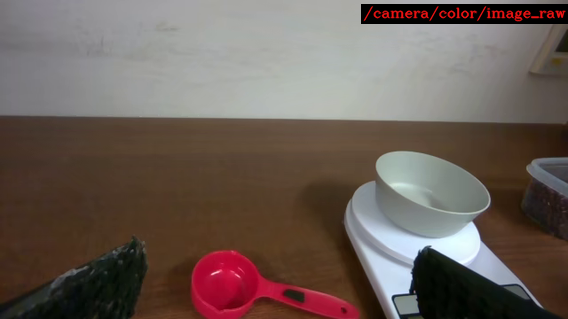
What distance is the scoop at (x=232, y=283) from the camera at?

Roughly 26.5 cm

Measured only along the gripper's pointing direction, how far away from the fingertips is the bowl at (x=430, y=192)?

Roughly 24.2 cm

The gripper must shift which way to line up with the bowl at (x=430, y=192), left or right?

Right

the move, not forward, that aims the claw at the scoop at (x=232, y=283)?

4.7 cm to the left, 14.8 cm down

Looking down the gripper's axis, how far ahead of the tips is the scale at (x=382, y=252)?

Roughly 15.5 cm

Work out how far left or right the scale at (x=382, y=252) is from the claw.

10.2 cm to the right

